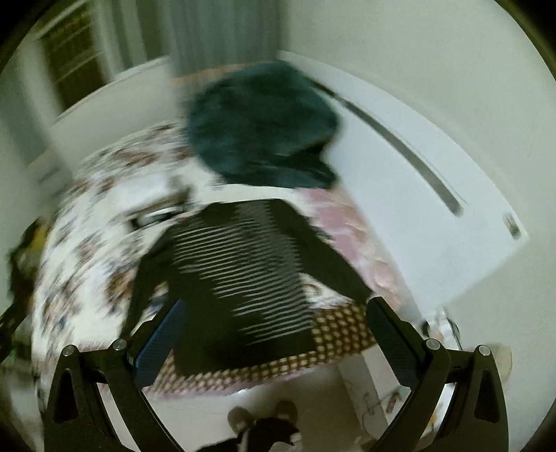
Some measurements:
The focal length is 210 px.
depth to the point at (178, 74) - 1.137 metres
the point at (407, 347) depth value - 0.068 metres
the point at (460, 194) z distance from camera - 0.499 metres
